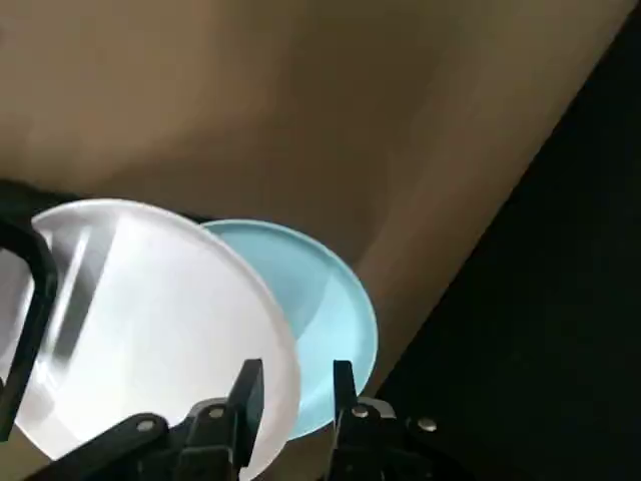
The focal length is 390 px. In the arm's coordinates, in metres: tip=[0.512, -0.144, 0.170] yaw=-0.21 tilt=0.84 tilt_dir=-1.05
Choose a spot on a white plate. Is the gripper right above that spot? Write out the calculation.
White plate: at (161, 313)
Where the gripper would land: (231, 290)
Error right in the picture ≈ -0.031 m
Error up in the picture ≈ -0.016 m
Picture right, in the arm's axes = (cos(yaw), sin(yaw)) = (cos(-0.21), sin(-0.21)) = (0.978, -0.208)
Picture up, in the arm's axes = (-sin(yaw), cos(yaw)) = (0.208, 0.978)
Move = error right × picture right + error up × picture up = -0.031 × (0.978, -0.208) + (-0.016) × (0.208, 0.978) = (-0.034, -0.009) m
Goal = tip + move = (0.512, -0.144) + (-0.034, -0.009) = (0.478, -0.153) m
Length of the move = √((-0.034)² + (-0.009)²) = 0.035 m
Lined up (within 0.02 m)? 0.035 ≥ 0.02, so no
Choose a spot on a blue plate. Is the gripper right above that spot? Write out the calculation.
Blue plate: at (322, 296)
Where the gripper would land: (231, 290)
Error right in the picture ≈ 0.080 m
Error up in the picture ≈ -0.085 m
Picture right, in the arm's axes = (cos(yaw), sin(yaw)) = (cos(-0.21), sin(-0.21)) = (0.978, -0.208)
Picture up, in the arm's axes = (-sin(yaw), cos(yaw)) = (0.208, 0.978)
Move = error right × picture right + error up × picture up = 0.080 × (0.978, -0.208) + (-0.085) × (0.208, 0.978) = (0.061, -0.100) m
Goal = tip + move = (0.512, -0.144) + (0.061, -0.100) = (0.573, -0.244) m
Length of the move = √(0.061² + (-0.100)²) = 0.117 m
Lined up (within 0.02 m)? 0.117 ≥ 0.02, so no
